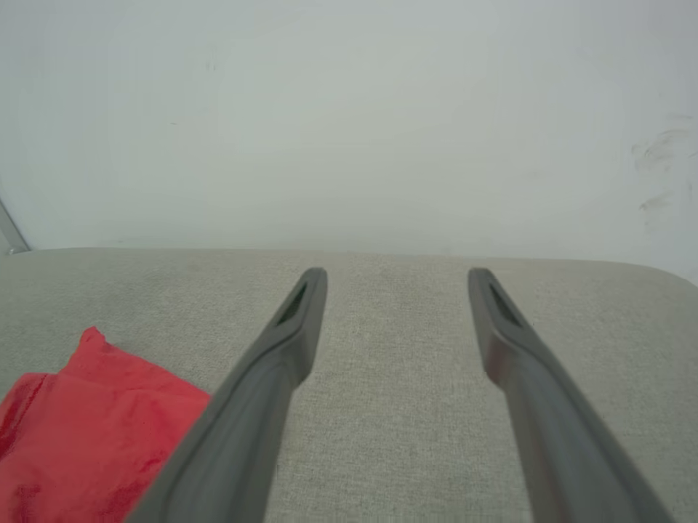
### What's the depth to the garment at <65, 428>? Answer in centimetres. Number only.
26.8

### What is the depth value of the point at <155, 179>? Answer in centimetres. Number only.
76.5

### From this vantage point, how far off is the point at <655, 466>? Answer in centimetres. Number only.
21.2

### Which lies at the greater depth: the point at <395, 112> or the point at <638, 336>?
point at <395, 112>

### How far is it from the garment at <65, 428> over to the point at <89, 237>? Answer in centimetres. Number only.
78.1

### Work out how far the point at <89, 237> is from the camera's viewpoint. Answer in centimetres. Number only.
90.5

